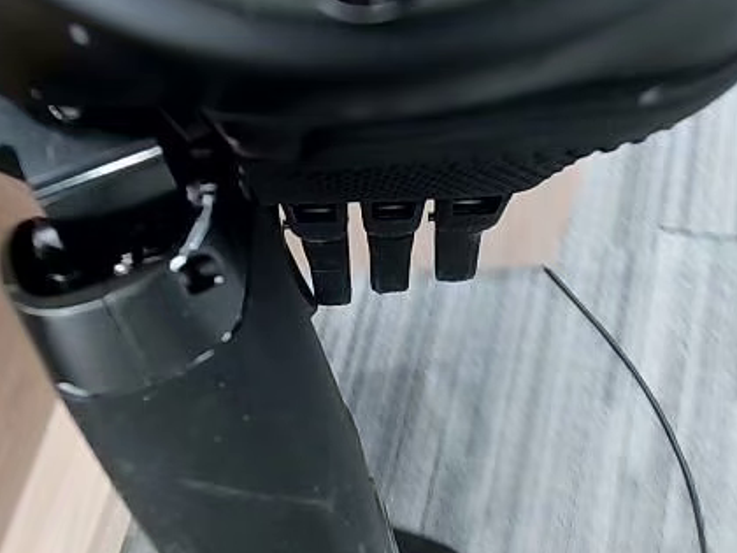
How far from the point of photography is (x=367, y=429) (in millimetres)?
597

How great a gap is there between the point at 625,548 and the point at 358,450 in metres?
0.545

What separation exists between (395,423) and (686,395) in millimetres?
299

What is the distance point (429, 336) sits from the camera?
62.7 centimetres

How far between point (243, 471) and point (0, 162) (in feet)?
0.161

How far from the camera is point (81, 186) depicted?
0.189 feet

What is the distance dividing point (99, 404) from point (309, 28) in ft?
0.163

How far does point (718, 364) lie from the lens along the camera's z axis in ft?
1.879

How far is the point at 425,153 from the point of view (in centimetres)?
6.4

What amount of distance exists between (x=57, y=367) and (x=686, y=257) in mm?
678

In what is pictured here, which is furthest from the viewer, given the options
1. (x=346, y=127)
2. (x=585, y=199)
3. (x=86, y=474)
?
(x=585, y=199)

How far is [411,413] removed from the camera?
0.596m

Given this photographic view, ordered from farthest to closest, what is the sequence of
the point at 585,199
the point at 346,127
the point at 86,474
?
the point at 585,199 → the point at 86,474 → the point at 346,127

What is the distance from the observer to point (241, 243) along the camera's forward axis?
2.63 inches

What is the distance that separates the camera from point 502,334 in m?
0.616

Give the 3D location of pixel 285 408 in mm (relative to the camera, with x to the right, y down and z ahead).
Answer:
(-12, 19, 75)

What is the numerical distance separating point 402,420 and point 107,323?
0.563 meters

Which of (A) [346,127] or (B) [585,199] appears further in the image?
(B) [585,199]

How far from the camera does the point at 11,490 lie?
537 millimetres

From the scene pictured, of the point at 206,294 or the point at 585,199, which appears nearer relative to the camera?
the point at 206,294

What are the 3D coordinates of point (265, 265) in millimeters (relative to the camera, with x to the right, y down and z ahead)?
(-14, -1, 72)

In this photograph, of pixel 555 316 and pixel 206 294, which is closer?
pixel 206 294

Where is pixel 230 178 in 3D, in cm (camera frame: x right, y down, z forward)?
(-1.7, -1.2, 6.7)
